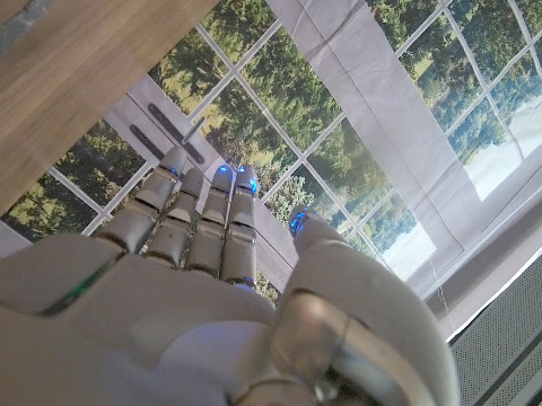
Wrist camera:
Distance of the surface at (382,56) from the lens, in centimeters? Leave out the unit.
52.9
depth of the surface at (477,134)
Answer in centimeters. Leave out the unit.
62.5
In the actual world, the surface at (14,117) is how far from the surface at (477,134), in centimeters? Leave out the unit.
80.4
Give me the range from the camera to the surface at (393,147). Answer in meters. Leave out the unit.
0.569
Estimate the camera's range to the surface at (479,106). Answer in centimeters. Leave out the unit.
61.5
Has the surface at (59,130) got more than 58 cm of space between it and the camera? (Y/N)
N
